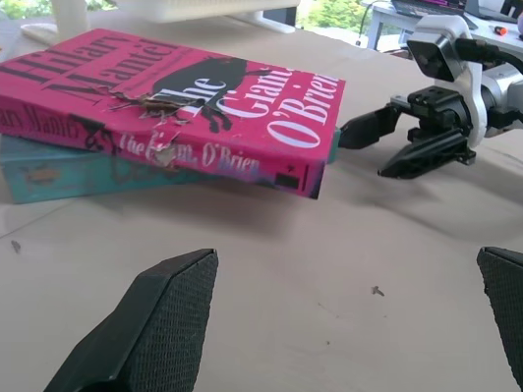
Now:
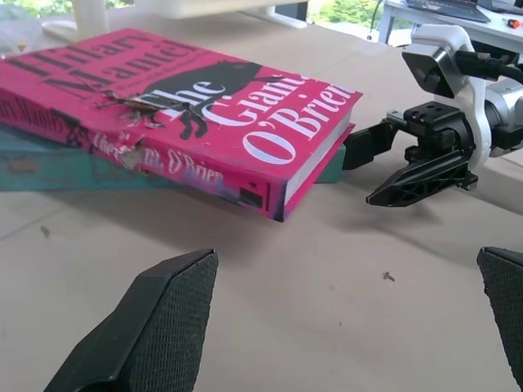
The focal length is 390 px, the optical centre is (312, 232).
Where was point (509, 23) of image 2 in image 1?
[496, 30]
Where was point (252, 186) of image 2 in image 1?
moved
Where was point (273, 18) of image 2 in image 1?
[261, 22]
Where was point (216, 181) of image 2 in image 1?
moved
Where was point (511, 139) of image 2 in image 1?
moved
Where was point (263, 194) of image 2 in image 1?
moved
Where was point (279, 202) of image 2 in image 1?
moved
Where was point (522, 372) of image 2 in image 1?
on the gripper
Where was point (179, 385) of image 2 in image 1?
on the gripper
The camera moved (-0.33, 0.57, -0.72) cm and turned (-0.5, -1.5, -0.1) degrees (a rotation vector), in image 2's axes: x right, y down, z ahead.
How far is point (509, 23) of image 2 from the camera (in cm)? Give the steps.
In image 1: (496, 30)
Lens distortion: small
Corrected for the turn = (496, 30) rotated by (0.5, 1.5, 0.1) degrees = (510, 23)
Shift in x = 510 - 509 = 1 px, too small to triangulate
Depth ≈ 114.7 cm
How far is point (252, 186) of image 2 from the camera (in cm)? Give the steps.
In image 1: it moved, so can't triangulate
Depth ≈ 20.4 cm
